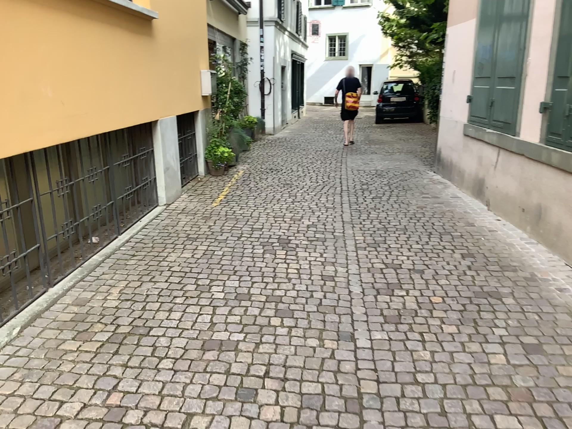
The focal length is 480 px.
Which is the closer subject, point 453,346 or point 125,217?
point 453,346

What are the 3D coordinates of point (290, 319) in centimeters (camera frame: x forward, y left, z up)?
(300, -6, -66)

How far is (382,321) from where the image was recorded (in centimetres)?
298

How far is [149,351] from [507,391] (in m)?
1.85

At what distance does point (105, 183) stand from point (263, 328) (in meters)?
2.10

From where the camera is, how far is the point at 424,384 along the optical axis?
237 centimetres

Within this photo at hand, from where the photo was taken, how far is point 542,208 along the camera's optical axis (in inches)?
165

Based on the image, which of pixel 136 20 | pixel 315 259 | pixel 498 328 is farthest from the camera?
pixel 136 20

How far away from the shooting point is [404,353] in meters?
2.64

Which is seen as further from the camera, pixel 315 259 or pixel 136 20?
pixel 136 20

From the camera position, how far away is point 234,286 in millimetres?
3459

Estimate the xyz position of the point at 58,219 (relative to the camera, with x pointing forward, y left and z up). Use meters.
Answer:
(3.48, 1.63, -0.03)

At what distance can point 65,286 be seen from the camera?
336 centimetres

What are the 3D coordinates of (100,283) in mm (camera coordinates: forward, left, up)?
(3445, 1310, -500)

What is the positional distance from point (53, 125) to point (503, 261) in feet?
11.6

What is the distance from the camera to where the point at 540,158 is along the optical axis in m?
4.25

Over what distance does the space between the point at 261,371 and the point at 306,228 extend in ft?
8.19

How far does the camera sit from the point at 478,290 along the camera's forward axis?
3369 mm

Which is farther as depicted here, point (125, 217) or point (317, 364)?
point (125, 217)

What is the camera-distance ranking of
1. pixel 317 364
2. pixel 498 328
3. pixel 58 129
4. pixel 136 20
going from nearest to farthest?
pixel 317 364 → pixel 498 328 → pixel 58 129 → pixel 136 20

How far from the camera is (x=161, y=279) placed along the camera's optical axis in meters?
3.55

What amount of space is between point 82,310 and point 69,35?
1877 millimetres

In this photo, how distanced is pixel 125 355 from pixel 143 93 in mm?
3003
